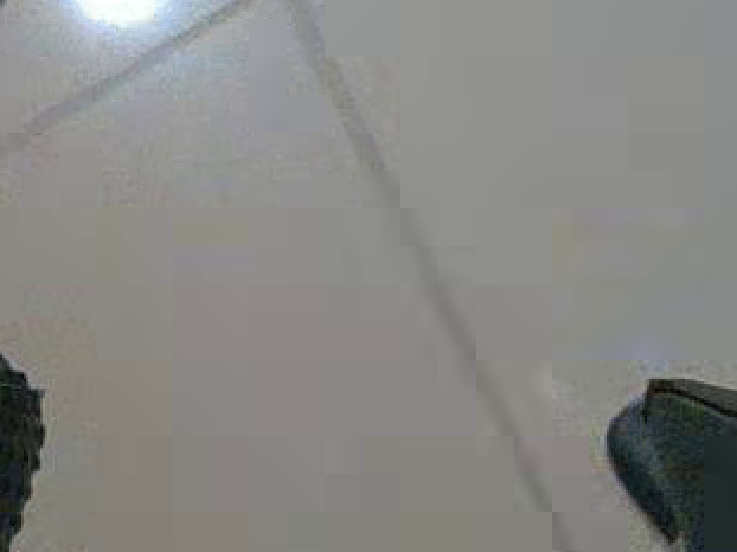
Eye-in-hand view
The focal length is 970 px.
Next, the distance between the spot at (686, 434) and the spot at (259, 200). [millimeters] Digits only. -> 627
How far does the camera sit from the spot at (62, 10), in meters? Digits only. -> 0.739
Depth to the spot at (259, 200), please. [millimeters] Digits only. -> 715
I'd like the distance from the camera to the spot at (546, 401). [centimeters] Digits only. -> 68.6
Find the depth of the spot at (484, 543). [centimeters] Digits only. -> 69.1
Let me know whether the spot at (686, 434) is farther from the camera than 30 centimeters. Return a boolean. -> false
